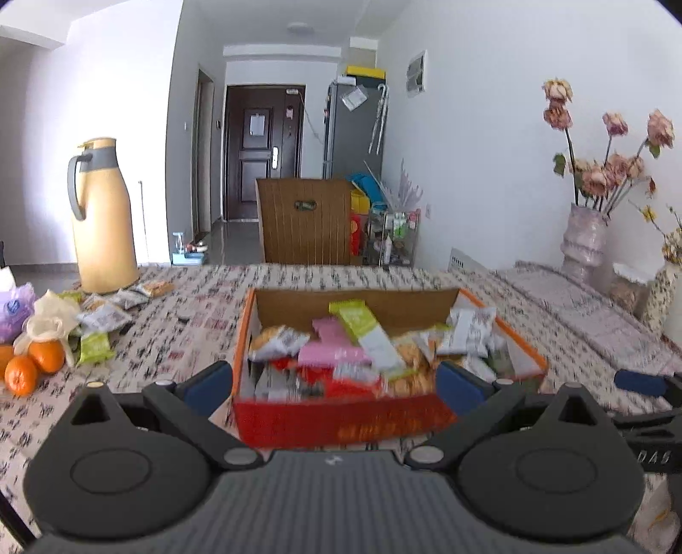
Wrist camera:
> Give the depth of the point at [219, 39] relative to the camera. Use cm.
Close to 305.3 cm.
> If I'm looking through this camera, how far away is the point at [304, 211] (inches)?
Roughly 47.8 in.
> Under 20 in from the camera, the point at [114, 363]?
Yes
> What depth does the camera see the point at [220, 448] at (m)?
Roughly 0.060 m.
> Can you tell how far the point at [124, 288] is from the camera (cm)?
54.1 cm from the camera.
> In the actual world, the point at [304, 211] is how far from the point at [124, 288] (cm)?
That's roughly 79.6 cm.
